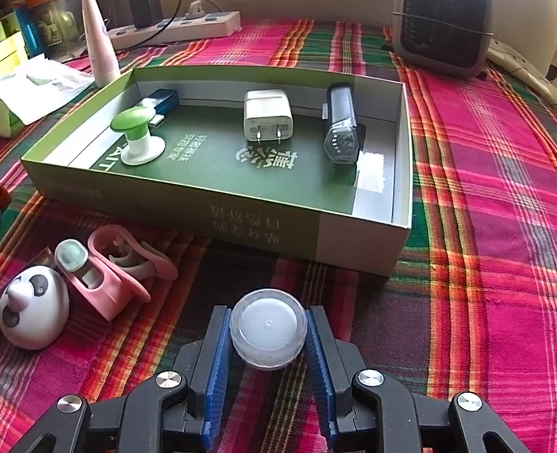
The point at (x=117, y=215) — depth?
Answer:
18.1 centimeters
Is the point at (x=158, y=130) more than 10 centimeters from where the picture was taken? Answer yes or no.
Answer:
yes
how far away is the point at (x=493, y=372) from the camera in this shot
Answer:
11.5 centimeters
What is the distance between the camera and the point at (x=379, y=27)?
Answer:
45.8 centimeters
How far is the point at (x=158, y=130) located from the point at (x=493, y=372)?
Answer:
27.3 centimeters
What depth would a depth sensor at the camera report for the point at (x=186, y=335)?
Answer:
13.6 centimeters
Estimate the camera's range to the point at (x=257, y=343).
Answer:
10.6 centimeters
